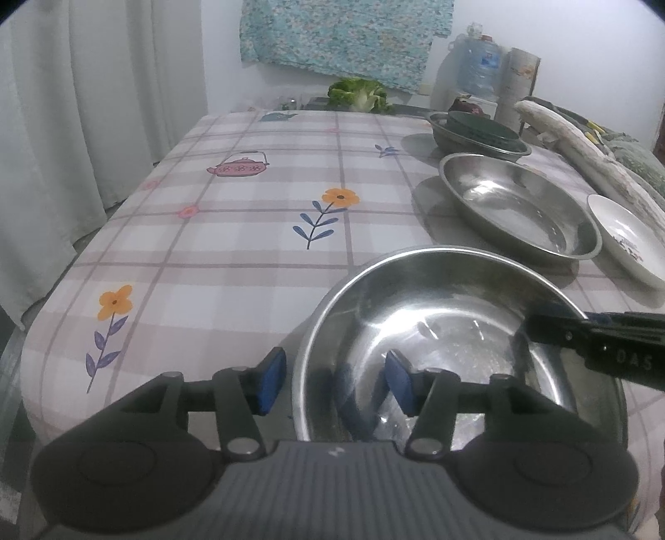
1. Less than 10 inches between the lens and the point at [361, 415]?
Yes.
2. Less than 100 inches between the lens and the point at [283, 75]?
Yes.
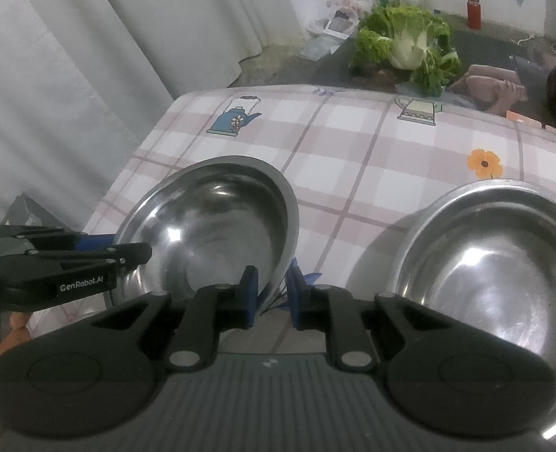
3. Less than 18 inches between the lens and the point at [39, 76]?
No.
4. Less than 1 inch between the lens and the point at [228, 380]?
No.
